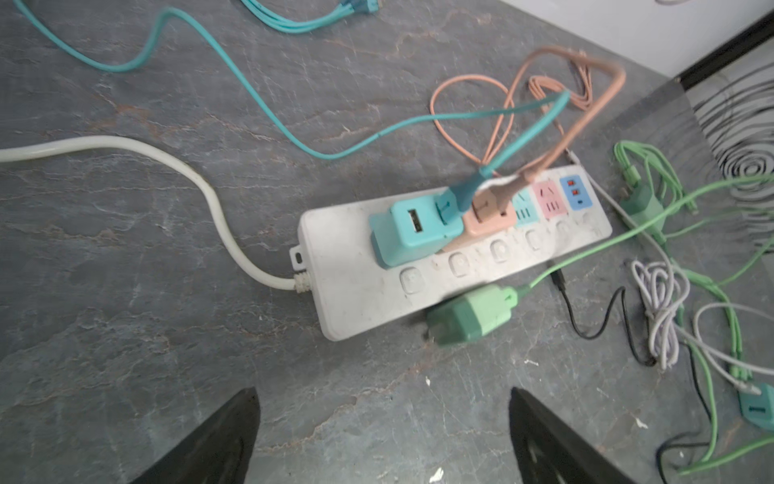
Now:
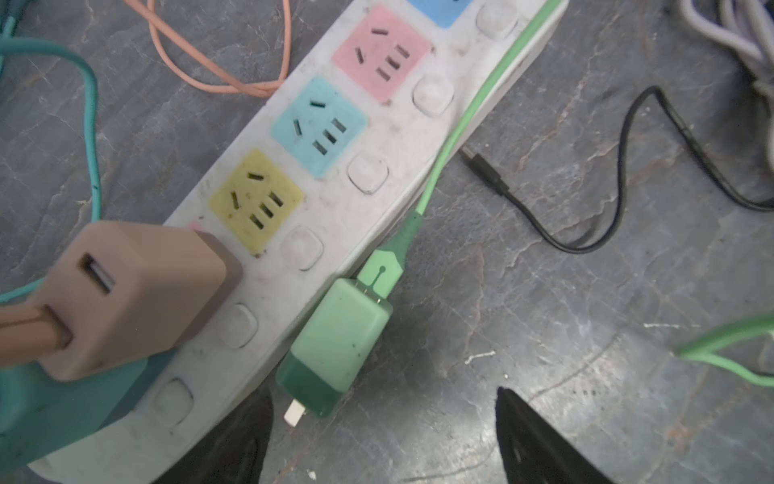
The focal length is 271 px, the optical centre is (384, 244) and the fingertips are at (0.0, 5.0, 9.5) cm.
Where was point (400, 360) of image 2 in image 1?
[495, 341]
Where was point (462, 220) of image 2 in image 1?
[540, 291]
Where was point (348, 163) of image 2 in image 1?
[528, 230]
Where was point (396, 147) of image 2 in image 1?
[547, 239]
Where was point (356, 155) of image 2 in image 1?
[531, 229]
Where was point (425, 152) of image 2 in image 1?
[556, 249]
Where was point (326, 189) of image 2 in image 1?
[516, 234]
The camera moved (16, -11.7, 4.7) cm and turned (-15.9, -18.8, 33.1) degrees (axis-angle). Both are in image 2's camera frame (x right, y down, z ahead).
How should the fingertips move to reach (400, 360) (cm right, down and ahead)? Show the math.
In image 1: (495, 341)
Lens distortion: small
With the camera's turn undone = (495, 341) rotated by (15.9, 18.8, -33.1) degrees = (634, 159)
Shift in x = 634 - 400 = 234 px
Pixels from centre = 634 - 384 = 250 px
Depth = (focal length · move right - pixels from centre · move ahead) / shift = (271 · 16 - 250 · 4.7) / 234 = (4336 - 1175) / 234 = 3161 / 234 = 13.5 cm
Right of the camera ≈ 0.8 cm
Down from the camera ≈ 5.4 cm
Offset = (right, down, depth) - fingertips = (0.8, 5.4, 13.5) - (0.0, 5.0, 9.5) = (0.8, 0.4, 4.0) cm
If I closed now, would that point be between the fingertips? no
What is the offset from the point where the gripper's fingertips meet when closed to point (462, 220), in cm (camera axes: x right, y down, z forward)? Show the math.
In image 1: (540, 291)
Lens distortion: small
With the camera's turn undone = (540, 291) rotated by (15.9, 18.8, -33.1) degrees = (675, 62)
Shift in x = 675 - 462 = 213 px
Pixels from centre = 675 - 384 = 291 px
Depth = (focal length · move right - pixels from centre · move ahead) / shift = (271 · 16 - 291 · 4.7) / 213 = (4336 - 1367.7) / 213 = 2968.3 / 213 = 13.9 cm
Right of the camera = (x - centre x) · depth / focal length = (462 - 384) · 13.9 / 271 = 4.0 cm
Down from the camera = (y - centre y) · depth / focal length = (220 - 244) · 13.9 / 271 = -1.2 cm
Offset = (right, down, depth) - fingertips = (4.0, -1.2, 13.9) - (0.0, 5.0, 9.5) = (4.0, -6.2, 4.4) cm
If I closed now, would that point be between the fingertips? no
